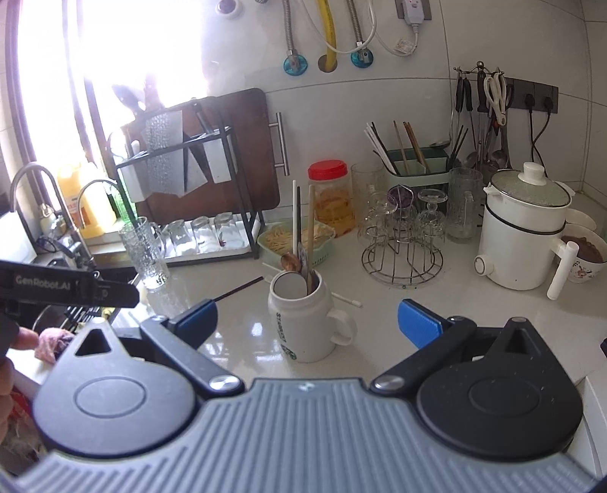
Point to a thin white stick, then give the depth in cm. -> (348, 300), 47.8 centimeters
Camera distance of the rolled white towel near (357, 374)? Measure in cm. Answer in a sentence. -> I can't spot any rolled white towel.
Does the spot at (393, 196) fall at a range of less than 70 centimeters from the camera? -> yep
